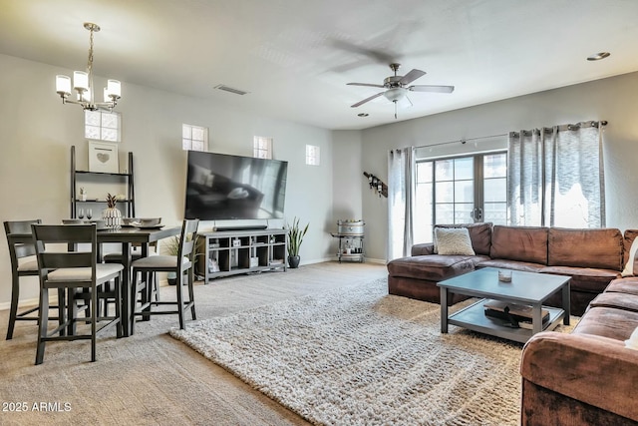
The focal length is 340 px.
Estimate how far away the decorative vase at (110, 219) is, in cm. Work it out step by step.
Edge pixels: (113, 207), (113, 229)
Real size ≈ 19.0 cm
Size in pixels = 229 - 207 = 22 px
Depth = focal length * real size / size in pixels = 340 * 19.0 / 22 = 293.6 cm
